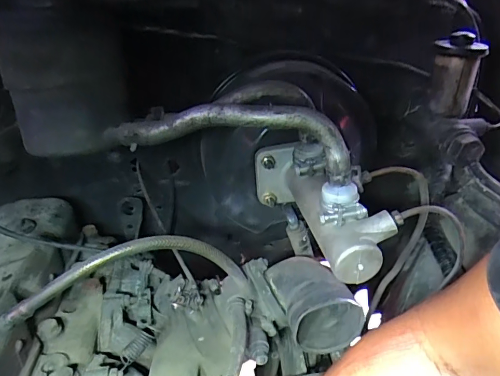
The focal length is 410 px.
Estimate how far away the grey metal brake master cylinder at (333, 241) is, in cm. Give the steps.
Edge pixels: (259, 149), (380, 269)
Actual size ~ 15.0 cm
Size in the image = sqrt((380 - 259)**2 + (269 - 149)**2) = 170 px
Depth = focal length * actual size / size in the image = 410 * 15.0 / 170 = 36.2 cm
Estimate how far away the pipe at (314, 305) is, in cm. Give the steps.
Edge pixels: (297, 256), (339, 350)
Actual size ~ 10.1 cm
Size in the image = sqrt((339 - 297)**2 + (350 - 256)**2) = 103 px
Depth = focal length * actual size / size in the image = 410 * 10.1 / 103 = 40.2 cm
